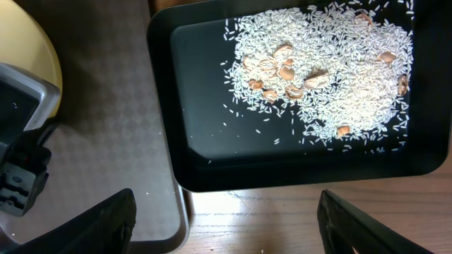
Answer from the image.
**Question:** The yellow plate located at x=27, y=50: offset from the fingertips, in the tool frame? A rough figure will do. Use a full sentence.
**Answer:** Using the gripper's own axes, the move from the fingertips to the yellow plate located at x=27, y=50 is 23 centimeters to the left, 4 centimeters up and 20 centimeters forward.

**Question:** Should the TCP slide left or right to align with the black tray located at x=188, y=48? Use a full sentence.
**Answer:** From the hand's current position, the black tray located at x=188, y=48 is to the left.

